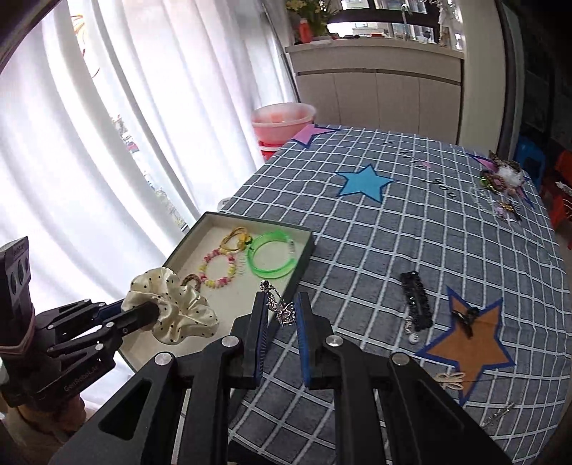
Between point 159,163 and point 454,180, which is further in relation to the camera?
point 159,163

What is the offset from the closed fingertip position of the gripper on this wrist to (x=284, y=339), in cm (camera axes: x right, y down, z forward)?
(0.5, 7.8, 11.9)

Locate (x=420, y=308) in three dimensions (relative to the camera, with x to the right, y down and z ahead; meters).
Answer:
(0.171, 0.078, 0.220)

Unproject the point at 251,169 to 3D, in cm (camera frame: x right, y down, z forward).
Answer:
(-14.6, -39.2, 110.0)

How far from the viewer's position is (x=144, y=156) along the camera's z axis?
611mm

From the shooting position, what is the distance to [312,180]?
43.3 centimetres

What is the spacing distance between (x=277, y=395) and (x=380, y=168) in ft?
1.495

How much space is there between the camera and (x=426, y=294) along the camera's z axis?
9.21 inches

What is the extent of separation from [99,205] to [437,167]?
0.886 metres

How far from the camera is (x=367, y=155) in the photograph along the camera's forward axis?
0.465 m

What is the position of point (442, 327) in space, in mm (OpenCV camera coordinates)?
(199, 101, 200)

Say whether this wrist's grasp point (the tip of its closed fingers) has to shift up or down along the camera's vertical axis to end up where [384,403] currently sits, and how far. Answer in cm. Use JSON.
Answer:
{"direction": "down", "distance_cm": 2.1}

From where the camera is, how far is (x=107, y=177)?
1.547 feet

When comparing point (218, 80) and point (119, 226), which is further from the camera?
point (218, 80)

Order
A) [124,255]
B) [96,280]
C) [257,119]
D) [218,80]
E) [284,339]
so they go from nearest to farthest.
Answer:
[284,339] → [96,280] → [124,255] → [218,80] → [257,119]

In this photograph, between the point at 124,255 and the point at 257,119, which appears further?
the point at 257,119

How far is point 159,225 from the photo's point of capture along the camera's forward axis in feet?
2.262

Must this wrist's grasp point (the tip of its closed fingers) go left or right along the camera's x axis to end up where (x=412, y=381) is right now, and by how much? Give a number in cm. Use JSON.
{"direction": "right", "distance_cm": 4.3}

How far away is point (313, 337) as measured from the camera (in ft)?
0.271

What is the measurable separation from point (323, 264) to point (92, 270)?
648 millimetres

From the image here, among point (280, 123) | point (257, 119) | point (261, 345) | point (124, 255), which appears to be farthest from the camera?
point (257, 119)

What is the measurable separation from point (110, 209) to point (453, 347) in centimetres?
80.9

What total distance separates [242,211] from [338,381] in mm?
390

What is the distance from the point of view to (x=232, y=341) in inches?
3.08

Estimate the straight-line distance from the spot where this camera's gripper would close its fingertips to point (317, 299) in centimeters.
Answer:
15.5

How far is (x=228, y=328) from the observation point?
268mm

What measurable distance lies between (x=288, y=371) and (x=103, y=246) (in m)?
0.633
